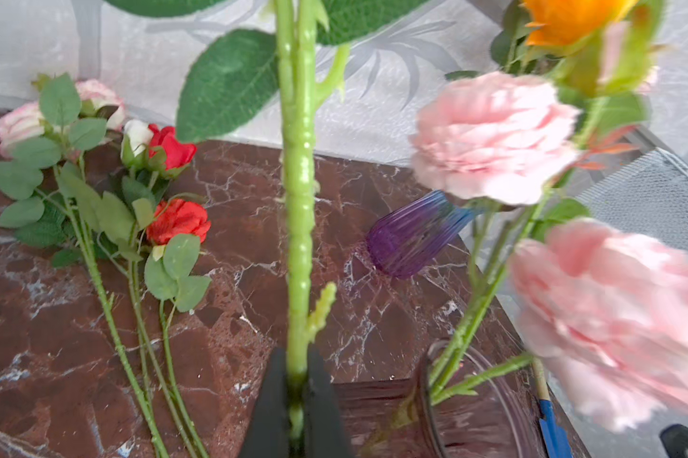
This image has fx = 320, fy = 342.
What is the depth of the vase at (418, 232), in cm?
49.9
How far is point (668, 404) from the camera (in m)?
0.114
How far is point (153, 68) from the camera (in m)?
0.453
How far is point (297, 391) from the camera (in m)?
0.078
